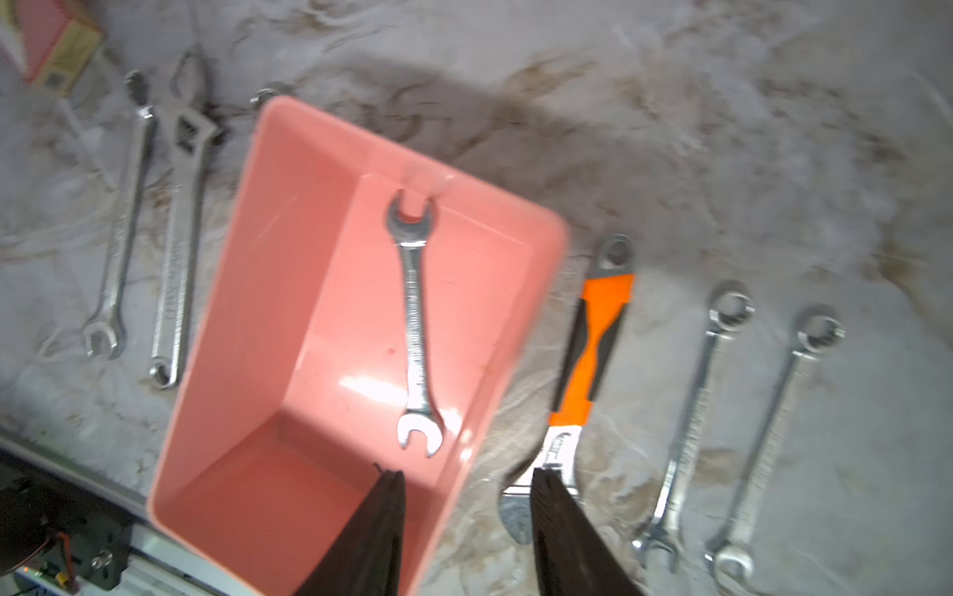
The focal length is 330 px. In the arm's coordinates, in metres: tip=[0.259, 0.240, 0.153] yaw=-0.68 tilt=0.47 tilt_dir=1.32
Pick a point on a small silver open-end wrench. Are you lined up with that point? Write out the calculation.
Small silver open-end wrench: at (104, 332)
Going straight down, the gripper lands at: (497, 412)
Error right in the picture ≈ -0.356 m
Error up in the picture ≈ 0.011 m
Picture right, in the arm's axes = (cos(yaw), sin(yaw)) = (cos(-0.68), sin(-0.68)) = (0.778, -0.629)
Picture up, in the arm's axes = (-sin(yaw), cos(yaw)) = (0.629, 0.778)
Move = error right × picture right + error up × picture up = -0.356 × (0.778, -0.629) + 0.011 × (0.629, 0.778) = (-0.270, 0.232) m
New position = tip + move = (0.259, 0.240) + (-0.270, 0.232) = (-0.011, 0.472) m
Distance to move = √((-0.270)² + 0.232²) = 0.356 m
Lined up (within 0.02 m)? 0.356 ≥ 0.02, so no
